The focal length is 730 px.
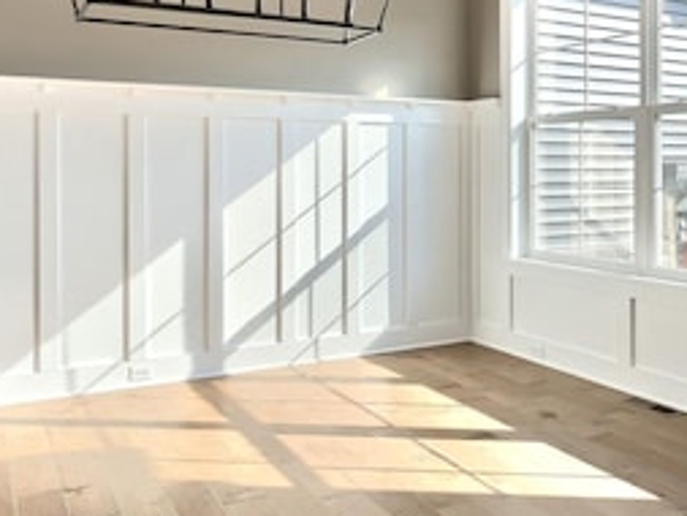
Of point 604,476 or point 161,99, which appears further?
point 161,99

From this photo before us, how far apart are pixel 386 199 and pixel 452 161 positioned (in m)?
0.58

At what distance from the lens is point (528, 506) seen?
279 cm

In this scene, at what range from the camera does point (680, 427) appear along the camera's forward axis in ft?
11.7

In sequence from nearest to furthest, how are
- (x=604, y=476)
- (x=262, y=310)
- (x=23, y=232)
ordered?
(x=604, y=476)
(x=23, y=232)
(x=262, y=310)

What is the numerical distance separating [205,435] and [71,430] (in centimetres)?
63

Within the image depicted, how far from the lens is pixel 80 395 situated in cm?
397

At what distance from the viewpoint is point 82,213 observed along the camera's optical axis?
3.89 meters

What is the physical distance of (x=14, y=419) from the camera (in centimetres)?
363

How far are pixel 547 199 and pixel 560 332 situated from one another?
838 millimetres

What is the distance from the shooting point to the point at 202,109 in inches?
163

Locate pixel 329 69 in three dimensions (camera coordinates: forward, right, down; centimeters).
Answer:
(457, -9, -122)

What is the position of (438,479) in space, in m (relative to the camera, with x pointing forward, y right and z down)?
(3.02, 0.37, 0.85)

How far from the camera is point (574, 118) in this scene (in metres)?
4.43

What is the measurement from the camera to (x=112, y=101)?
389 cm

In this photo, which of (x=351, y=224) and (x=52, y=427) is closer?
(x=52, y=427)

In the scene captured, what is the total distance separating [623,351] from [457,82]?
2.13 meters

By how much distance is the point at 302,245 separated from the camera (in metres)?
4.55

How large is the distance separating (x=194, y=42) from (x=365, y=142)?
1253 mm

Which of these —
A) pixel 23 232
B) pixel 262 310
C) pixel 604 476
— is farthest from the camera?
pixel 262 310

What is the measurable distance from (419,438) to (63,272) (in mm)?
2008

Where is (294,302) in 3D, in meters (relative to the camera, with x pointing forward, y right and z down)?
(4.57, -0.31, 0.25)

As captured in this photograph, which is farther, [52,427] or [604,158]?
[604,158]
